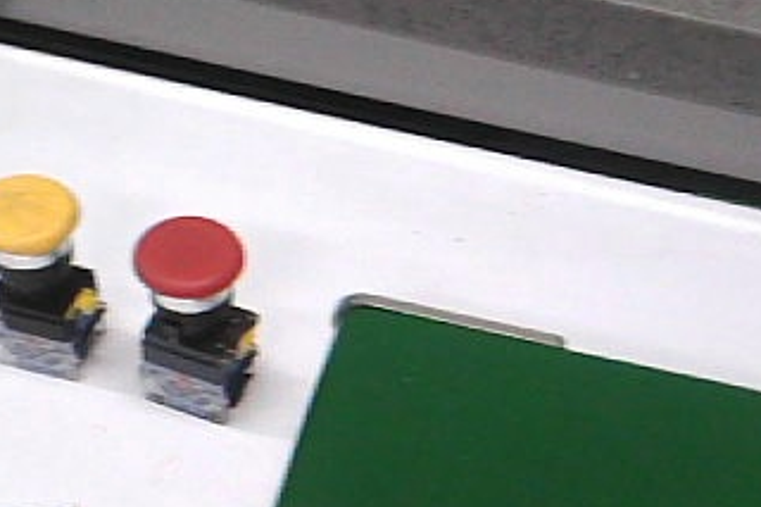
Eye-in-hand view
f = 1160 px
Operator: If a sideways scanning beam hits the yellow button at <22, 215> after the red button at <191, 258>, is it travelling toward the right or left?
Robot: Left
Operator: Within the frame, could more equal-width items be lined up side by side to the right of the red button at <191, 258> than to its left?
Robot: Yes
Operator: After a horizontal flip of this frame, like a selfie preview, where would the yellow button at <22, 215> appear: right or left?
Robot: Right
